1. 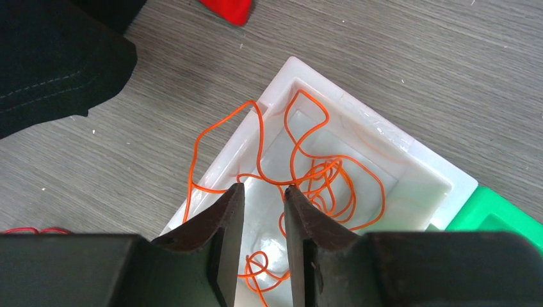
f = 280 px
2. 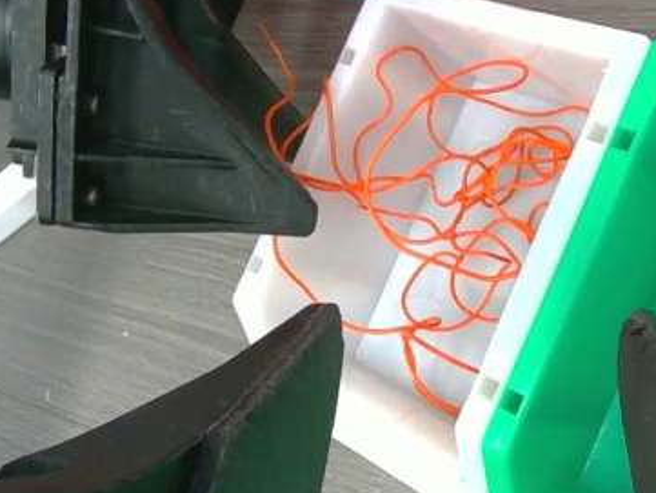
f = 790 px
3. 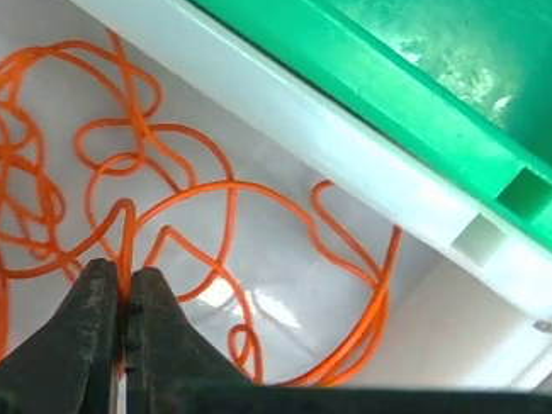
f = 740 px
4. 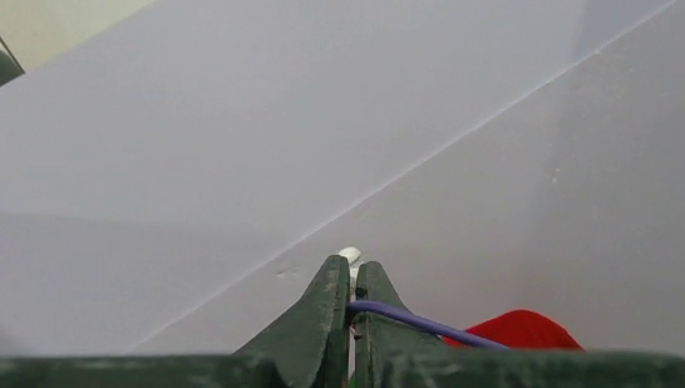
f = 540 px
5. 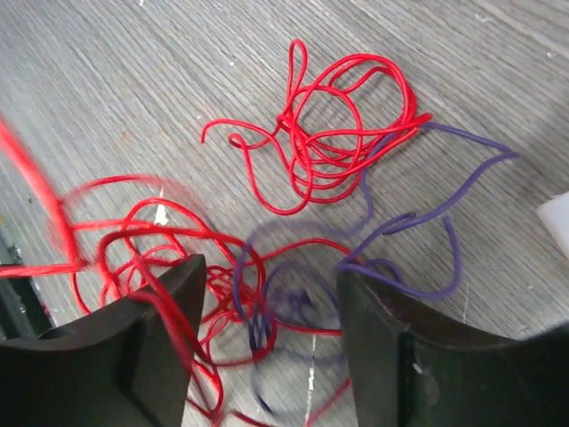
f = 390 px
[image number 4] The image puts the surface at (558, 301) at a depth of 762 mm.
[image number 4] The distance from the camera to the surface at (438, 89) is 728 mm.
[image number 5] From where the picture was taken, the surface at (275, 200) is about 171 mm away.
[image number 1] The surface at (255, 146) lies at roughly 169 mm from the camera.
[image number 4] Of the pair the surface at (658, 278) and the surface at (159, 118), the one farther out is the surface at (658, 278).
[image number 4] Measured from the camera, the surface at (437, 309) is 734 mm away.
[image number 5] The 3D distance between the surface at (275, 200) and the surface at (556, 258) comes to 106 mm.
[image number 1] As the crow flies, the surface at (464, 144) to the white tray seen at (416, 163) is 102 mm.
